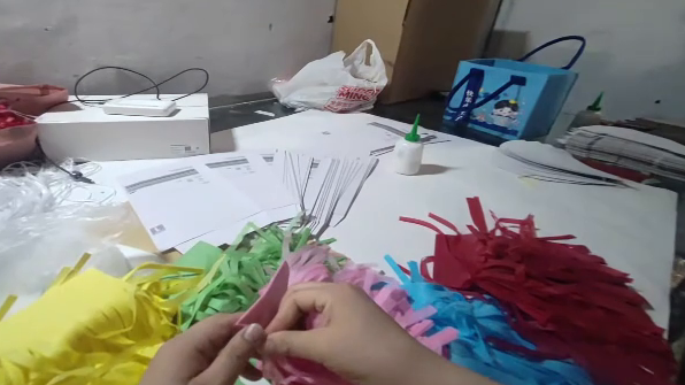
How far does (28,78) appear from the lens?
2.310 ft

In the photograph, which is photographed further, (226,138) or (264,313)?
(226,138)

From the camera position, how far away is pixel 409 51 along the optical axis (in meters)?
1.188

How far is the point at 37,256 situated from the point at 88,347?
0.168 meters

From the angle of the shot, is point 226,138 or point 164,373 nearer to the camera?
point 164,373

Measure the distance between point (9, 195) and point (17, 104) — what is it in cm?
29.4

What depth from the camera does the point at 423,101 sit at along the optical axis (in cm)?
155.4

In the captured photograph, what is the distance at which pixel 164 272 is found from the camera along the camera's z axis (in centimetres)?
44.9

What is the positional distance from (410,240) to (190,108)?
56.6 cm

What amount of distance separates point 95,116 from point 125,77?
11.74 inches

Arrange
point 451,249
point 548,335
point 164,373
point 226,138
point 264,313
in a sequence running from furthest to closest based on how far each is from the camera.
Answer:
point 226,138, point 451,249, point 548,335, point 264,313, point 164,373

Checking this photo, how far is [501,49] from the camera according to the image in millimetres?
1728

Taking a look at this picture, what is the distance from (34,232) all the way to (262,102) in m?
0.922

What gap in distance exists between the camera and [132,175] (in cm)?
68.1

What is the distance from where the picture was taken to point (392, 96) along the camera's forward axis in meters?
1.355

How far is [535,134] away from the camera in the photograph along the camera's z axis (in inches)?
44.44

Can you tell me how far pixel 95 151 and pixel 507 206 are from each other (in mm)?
836

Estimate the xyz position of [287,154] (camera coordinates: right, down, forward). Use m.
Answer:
(-0.125, -0.116, 0.811)

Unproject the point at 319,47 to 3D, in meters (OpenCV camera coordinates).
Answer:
(-0.077, -0.720, 1.254)

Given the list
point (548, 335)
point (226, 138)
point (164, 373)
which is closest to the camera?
point (164, 373)

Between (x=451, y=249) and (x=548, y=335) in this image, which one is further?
(x=451, y=249)

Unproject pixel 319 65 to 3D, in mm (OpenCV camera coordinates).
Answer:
(-68, -534, 1080)

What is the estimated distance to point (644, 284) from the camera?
61.3 centimetres
